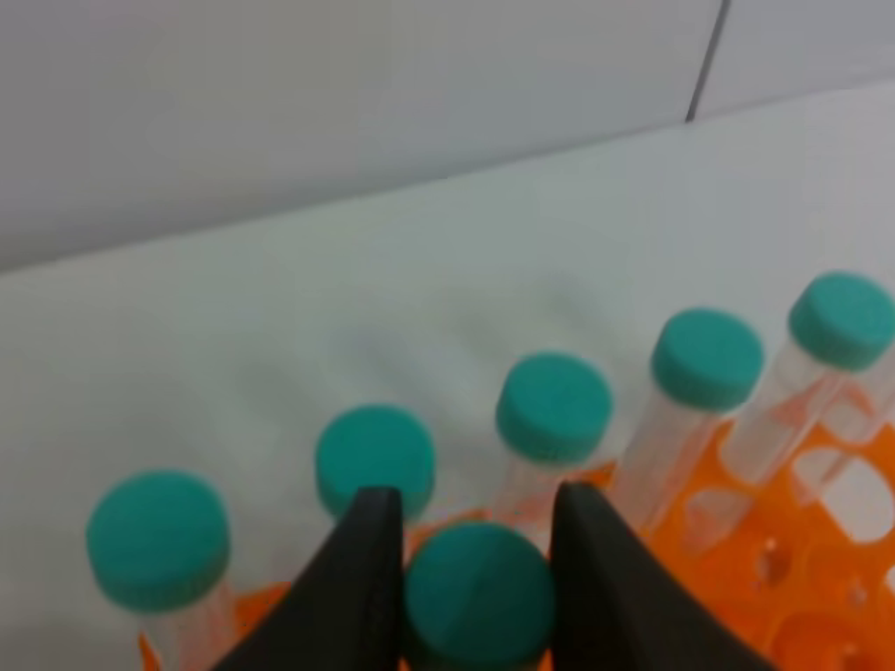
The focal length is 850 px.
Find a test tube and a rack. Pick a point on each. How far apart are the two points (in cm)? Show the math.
Test tube: at (478, 596), depth ≈ 10.6 cm
Rack: at (792, 558), depth ≈ 21.5 cm
Offset across the image ≈ 8.5 cm
Depth offset = 21.5 - 10.6 = 10.9 cm
Distance = √(offset across the image² + depth offset²) = √(8.5² + 10.9²) = 13.8 cm
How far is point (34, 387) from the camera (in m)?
0.275
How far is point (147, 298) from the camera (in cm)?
30.6
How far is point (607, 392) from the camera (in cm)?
15.3
